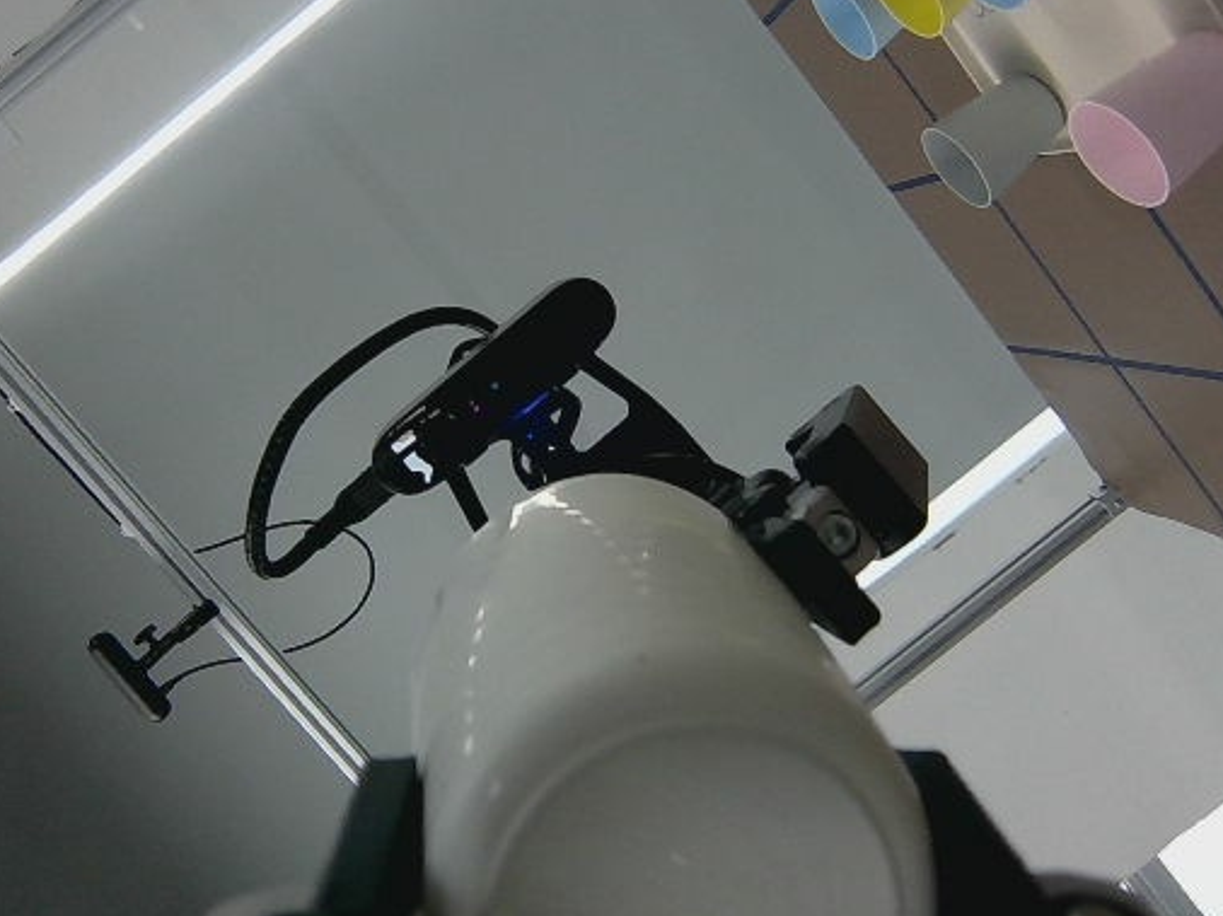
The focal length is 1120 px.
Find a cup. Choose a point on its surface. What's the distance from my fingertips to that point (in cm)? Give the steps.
Where the fingertips would meet: at (653, 806), depth ~ 16.0 cm
Cup: at (997, 134), depth ~ 84.0 cm
Ahead = object depth - fingertip depth = 84.0 - 16.0 = 68.0 cm
Right of the fingertips ~ 30.7 cm
Down from the fingertips ~ -25.8 cm
Total distance = sqrt(ahead**2 + right**2 + down**2) = sqrt(68.0**2 + 30.7**2 + (-25.8)**2) = 78.9 cm
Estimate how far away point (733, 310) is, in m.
2.532
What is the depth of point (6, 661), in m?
2.362
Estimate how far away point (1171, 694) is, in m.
2.661
